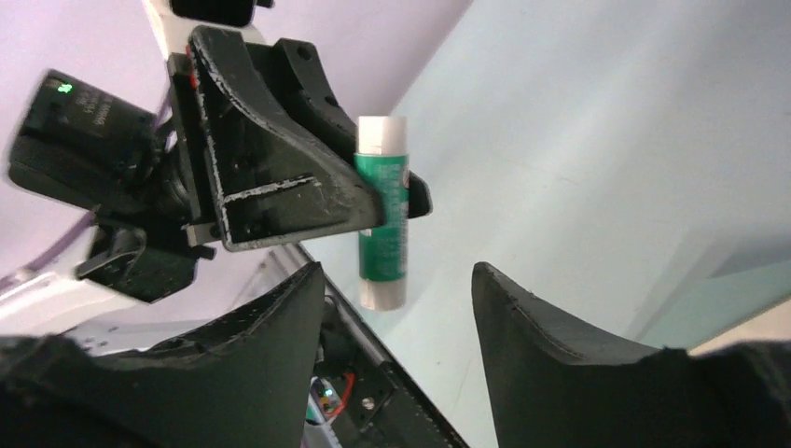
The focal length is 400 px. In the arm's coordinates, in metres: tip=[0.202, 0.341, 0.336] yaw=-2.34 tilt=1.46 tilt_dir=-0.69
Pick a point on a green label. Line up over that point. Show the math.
Green label: pixel (382, 170)
Where the gripper would land: (397, 271)
Gap right in the picture ≈ 0.012 m (measured in the arm's xy plane; from this camera angle, the point appears left of the landing spot)
Gap up in the picture ≈ 0.027 m
Picture right, in the arm's axes = (cos(yaw), sin(yaw)) = (cos(-2.34), sin(-2.34)) = (-0.696, -0.718)
Picture up, in the arm's axes = (-sin(yaw), cos(yaw)) = (0.718, -0.696)
Move = gap right × picture right + gap up × picture up = 0.012 × (-0.696, -0.718) + 0.027 × (0.718, -0.696) = (0.011, -0.027) m
Target = tip + move = (0.202, 0.341) + (0.011, -0.027) = (0.213, 0.314) m
Length of the move = √(0.011² + (-0.027)²) = 0.029 m
Lined up before moving (within 0.02 m)? 0.029 ≥ 0.02, so no
